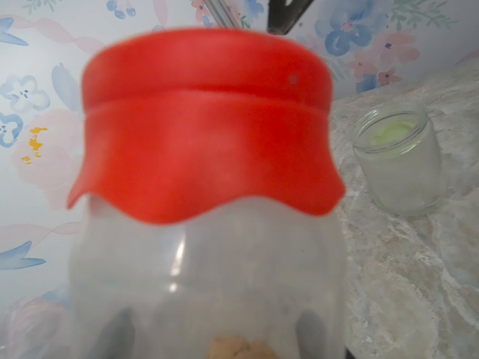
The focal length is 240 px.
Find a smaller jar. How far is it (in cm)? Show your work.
Location: (394, 139)
Edges: (380, 106), (423, 214)
Apparent span = sqrt((423 - 380)^2 + (214 - 106)^2) = 116 px
Real span ≈ 14.7 cm
Distance from the camera = focal length * real span / apparent span = 240 * 14.7 / 116 = 30.4 cm
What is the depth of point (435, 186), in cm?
29.3
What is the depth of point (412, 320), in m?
0.262
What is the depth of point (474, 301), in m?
0.241
